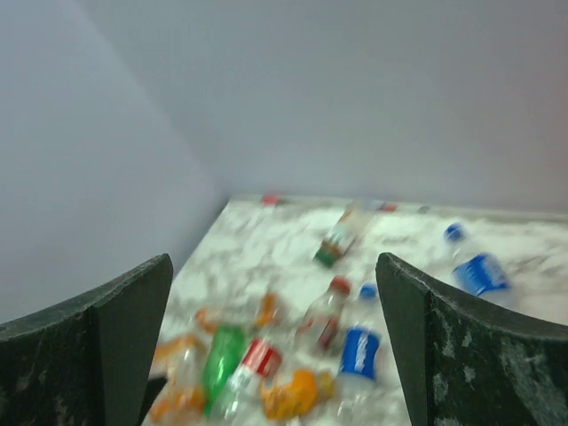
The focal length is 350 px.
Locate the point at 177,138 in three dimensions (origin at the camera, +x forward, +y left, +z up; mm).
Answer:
(936, 296, 207)

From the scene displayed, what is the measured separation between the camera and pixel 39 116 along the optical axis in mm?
708

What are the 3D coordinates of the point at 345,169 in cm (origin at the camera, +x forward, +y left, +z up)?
(75.8, -12.8, 9.9)

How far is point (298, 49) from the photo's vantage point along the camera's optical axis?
0.59 meters

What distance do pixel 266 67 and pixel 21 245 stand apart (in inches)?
23.55

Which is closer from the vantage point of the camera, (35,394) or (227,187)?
(35,394)

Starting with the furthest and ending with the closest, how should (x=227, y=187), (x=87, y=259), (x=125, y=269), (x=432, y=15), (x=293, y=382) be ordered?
(x=227, y=187)
(x=125, y=269)
(x=87, y=259)
(x=293, y=382)
(x=432, y=15)

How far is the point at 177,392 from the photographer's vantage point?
0.62 m

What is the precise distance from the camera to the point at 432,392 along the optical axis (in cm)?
9.1

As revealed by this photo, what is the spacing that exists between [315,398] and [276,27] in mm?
604

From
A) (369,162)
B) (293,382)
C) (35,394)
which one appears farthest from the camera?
(369,162)

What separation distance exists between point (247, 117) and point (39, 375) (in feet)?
2.42

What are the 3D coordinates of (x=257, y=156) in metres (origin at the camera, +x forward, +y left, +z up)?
(0.848, 0.071, 0.143)

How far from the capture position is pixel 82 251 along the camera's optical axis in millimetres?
785

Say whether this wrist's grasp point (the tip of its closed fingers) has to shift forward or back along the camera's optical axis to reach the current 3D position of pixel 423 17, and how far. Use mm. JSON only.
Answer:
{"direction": "forward", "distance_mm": 327}

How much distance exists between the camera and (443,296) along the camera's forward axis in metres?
0.09

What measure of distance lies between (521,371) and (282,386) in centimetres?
57.1

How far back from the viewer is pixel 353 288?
2.297ft

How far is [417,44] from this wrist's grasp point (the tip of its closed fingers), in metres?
0.49

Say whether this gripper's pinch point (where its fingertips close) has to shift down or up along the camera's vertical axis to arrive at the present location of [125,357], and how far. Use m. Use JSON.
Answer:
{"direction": "down", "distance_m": 0.025}

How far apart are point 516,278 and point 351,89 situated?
1.404 feet

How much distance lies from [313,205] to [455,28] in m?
0.51

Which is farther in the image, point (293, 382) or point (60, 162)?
point (60, 162)

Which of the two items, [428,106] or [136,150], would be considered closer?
[428,106]

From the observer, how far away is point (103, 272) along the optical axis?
0.82 meters

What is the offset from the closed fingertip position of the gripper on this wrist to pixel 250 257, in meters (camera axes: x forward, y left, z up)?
(0.738, 0.086, -0.088)

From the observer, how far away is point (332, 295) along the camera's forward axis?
0.68 metres
